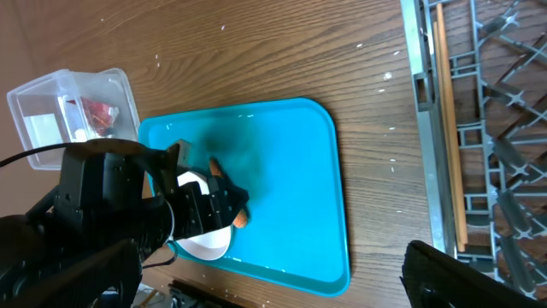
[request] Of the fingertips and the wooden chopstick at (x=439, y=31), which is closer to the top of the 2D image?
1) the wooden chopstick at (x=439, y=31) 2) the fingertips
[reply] 1)
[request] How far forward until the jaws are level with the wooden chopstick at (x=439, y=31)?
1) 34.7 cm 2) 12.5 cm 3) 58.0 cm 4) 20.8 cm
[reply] 4)
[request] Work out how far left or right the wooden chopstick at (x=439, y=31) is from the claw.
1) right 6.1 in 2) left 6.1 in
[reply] 1)
